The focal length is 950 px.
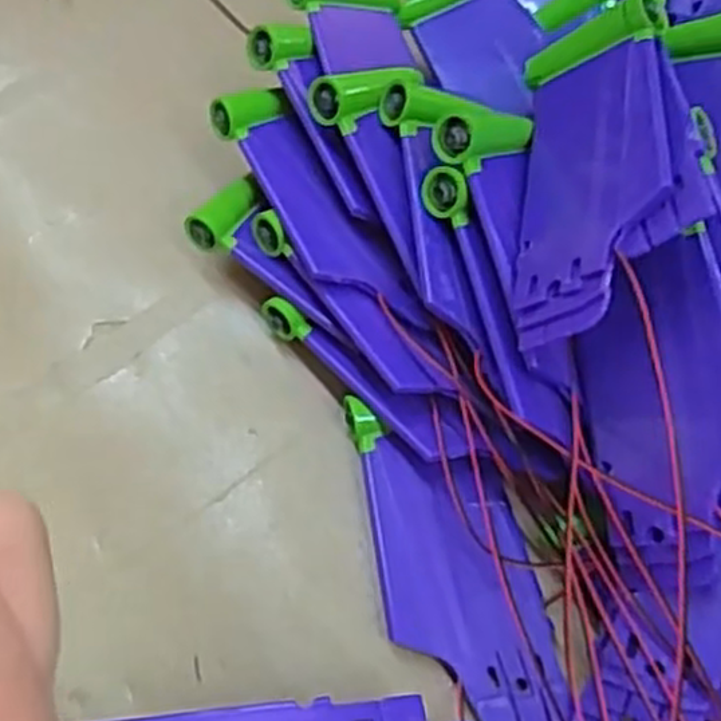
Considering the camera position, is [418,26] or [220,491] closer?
[220,491]

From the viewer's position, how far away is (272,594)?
0.242 metres

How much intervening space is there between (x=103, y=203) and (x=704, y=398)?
187 mm

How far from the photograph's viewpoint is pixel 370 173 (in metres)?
0.243

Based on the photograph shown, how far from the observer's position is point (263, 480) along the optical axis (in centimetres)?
25.5

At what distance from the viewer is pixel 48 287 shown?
28.0cm

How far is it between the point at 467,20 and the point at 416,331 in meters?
0.115

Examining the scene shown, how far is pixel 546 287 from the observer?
0.698 feet

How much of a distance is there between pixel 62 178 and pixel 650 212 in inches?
7.31

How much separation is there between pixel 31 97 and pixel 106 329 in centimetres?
9.6

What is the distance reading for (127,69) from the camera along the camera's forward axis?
0.317 m

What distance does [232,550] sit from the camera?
9.73 inches

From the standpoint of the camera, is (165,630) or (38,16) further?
(38,16)

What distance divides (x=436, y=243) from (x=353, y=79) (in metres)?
0.051

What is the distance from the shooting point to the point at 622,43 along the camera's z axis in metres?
0.234

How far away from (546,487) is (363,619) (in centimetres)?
5.6

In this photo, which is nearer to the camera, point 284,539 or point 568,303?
point 568,303

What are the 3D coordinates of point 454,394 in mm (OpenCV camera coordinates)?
(23, 9, 241)

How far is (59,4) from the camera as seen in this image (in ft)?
1.075

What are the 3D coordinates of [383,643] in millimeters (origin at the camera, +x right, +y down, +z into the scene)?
(5, 70, 237)

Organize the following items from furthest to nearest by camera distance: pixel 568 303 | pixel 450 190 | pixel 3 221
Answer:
pixel 3 221, pixel 450 190, pixel 568 303

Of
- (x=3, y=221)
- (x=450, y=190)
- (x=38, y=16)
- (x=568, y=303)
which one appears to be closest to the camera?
(x=568, y=303)

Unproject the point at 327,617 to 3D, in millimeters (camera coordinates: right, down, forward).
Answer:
(-8, 64, 240)
